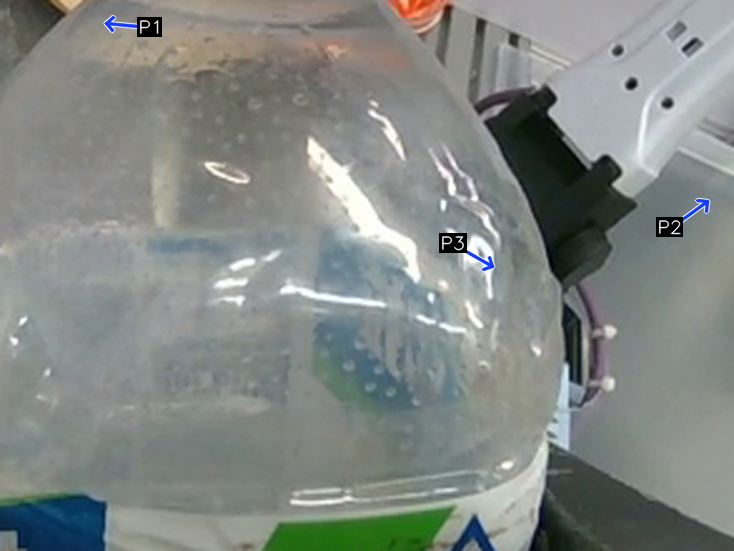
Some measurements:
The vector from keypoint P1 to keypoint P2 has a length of 75.5 cm.
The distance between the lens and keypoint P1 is 9.1 cm.
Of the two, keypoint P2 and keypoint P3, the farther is keypoint P2.
